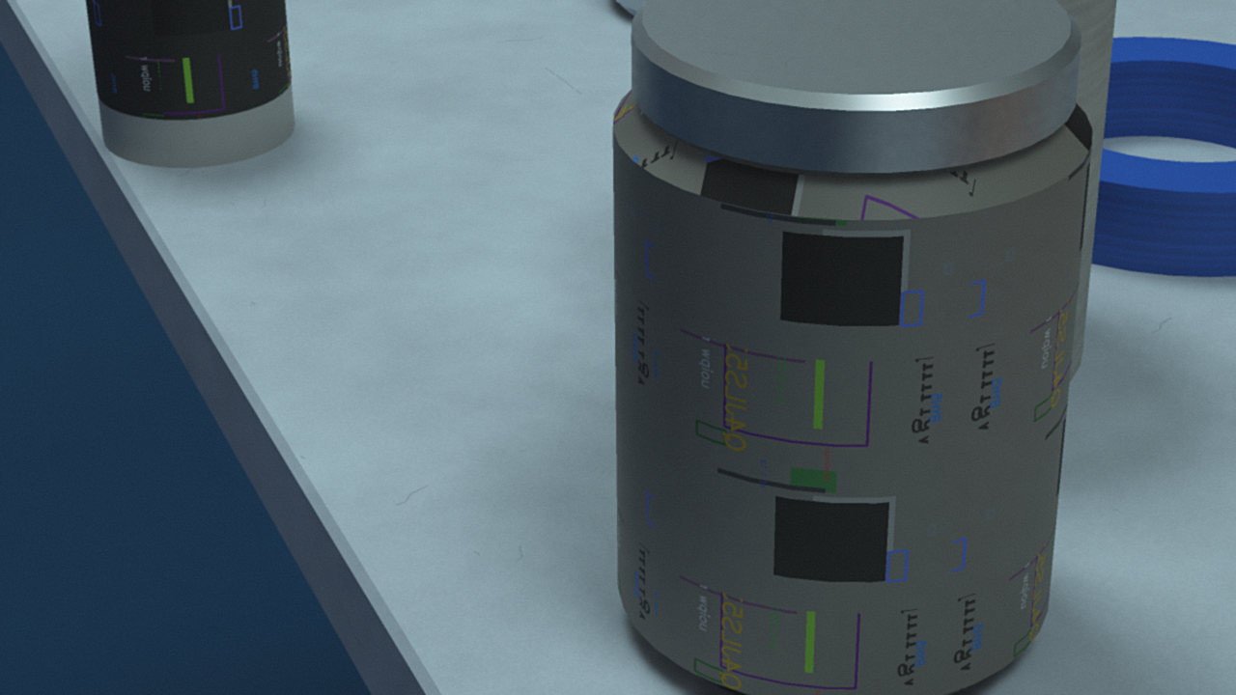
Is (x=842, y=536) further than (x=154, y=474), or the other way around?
(x=154, y=474)

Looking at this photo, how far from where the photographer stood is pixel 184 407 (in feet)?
7.975

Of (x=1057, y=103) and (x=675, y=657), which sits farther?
(x=675, y=657)

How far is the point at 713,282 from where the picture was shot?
392 mm

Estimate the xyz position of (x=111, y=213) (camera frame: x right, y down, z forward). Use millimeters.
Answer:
(-151, -40, 683)

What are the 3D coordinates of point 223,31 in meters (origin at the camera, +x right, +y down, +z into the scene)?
(-0.112, -0.090, 0.650)

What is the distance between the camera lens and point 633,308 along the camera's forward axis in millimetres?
414

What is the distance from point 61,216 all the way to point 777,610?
2569mm

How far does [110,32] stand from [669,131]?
1.007 feet

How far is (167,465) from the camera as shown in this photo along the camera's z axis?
2.324 metres

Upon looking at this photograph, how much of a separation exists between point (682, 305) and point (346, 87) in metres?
0.345

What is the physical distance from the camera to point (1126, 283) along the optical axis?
59.3cm

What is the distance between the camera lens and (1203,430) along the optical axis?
0.525 metres

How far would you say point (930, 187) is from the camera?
380mm

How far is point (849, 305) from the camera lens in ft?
1.262

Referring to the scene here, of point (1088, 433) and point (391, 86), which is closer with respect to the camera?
point (1088, 433)

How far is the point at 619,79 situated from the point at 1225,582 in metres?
0.315
